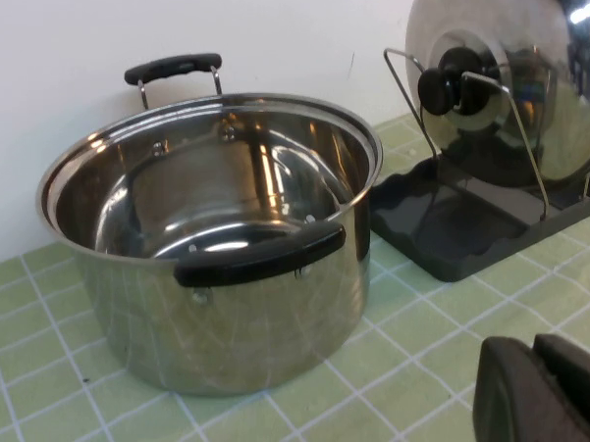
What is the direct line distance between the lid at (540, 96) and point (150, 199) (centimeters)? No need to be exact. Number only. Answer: 32
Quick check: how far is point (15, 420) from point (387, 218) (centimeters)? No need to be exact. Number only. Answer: 35
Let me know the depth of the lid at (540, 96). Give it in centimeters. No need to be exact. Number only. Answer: 43
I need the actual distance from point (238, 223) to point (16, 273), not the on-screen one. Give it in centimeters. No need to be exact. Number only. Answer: 21
